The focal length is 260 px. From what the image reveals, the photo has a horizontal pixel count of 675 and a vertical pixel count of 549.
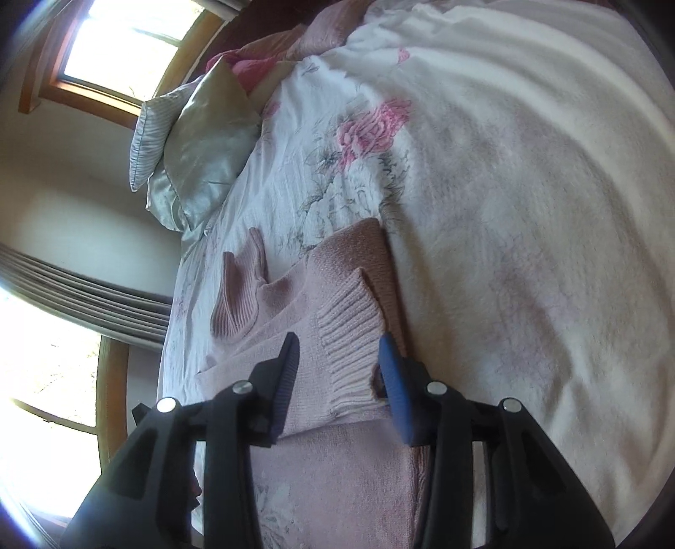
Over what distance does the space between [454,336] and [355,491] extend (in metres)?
0.152

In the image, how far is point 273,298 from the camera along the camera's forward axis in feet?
1.006

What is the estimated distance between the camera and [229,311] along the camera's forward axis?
0.377m

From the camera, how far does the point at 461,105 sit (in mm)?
186

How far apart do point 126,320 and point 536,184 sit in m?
1.721

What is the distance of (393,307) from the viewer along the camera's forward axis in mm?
176

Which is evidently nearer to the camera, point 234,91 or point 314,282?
point 314,282

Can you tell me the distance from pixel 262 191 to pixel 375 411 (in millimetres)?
402

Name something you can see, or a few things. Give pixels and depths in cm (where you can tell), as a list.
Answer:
- curtain [85, 296]
- ribbed cuff [350, 338]: 18.6 cm

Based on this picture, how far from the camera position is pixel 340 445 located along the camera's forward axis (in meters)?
0.188

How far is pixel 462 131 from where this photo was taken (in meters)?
0.180

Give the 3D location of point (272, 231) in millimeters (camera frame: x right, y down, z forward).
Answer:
(-101, -68, 378)

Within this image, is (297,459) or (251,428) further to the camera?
(297,459)

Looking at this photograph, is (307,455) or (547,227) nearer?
(547,227)

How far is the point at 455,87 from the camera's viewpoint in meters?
0.194

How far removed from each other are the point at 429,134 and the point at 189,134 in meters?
0.807

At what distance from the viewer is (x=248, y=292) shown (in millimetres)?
365

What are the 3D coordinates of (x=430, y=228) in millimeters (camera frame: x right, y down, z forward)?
(69, -36, 185)
